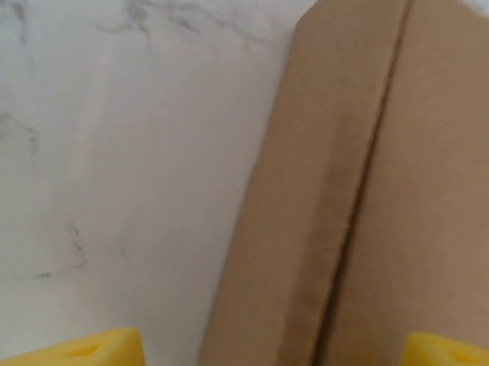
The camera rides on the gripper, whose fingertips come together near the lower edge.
How far must the arm move sideways so the gripper is aligned with the box at (441,188)? Round it. Reply in plain English. Answer: 4 cm to the right to line up with the box at (441,188).
How far ahead of the fingertips, along the gripper's axis, is the box at (441,188)? Round it. Tell me briefly. Answer: Approx. 3 cm.
To center the gripper's aim on the box at (441,188), which vertical direction in the camera picture? Tell me briefly. Answer: Move the hand up.
